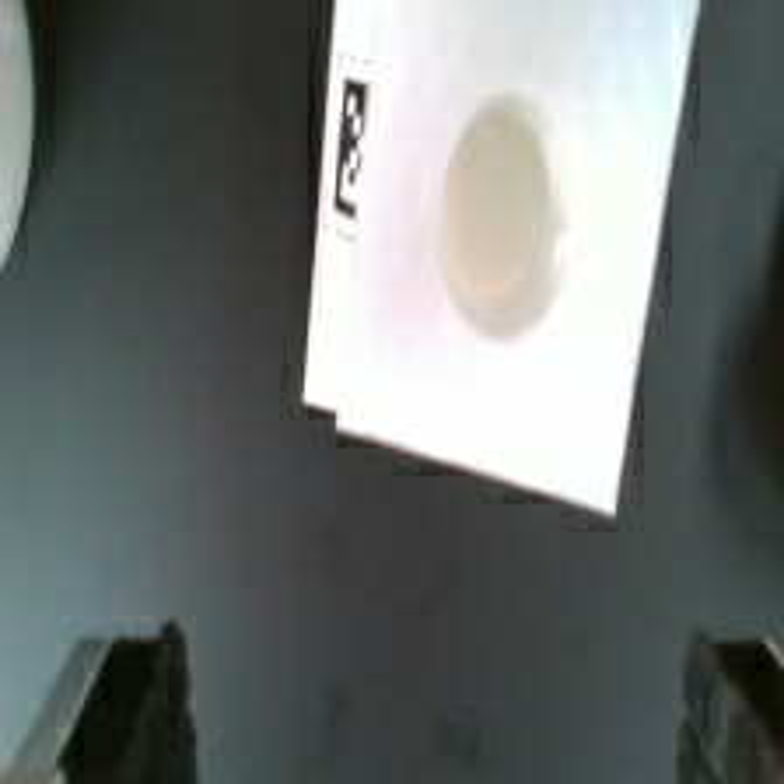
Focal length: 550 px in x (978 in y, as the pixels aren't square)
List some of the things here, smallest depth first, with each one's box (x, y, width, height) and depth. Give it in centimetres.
white paper sheet: [318, 0, 382, 514]; 10.9 cm
white round plate: [0, 0, 35, 266]; 15.7 cm

